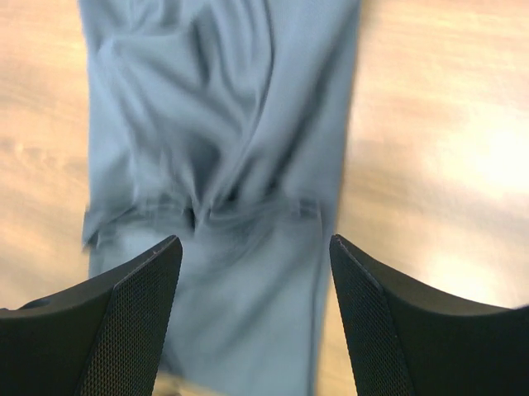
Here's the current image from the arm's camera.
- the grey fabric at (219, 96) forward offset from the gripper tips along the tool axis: 5 inches
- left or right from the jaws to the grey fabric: left
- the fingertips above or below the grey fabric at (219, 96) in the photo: below
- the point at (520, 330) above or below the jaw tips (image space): below
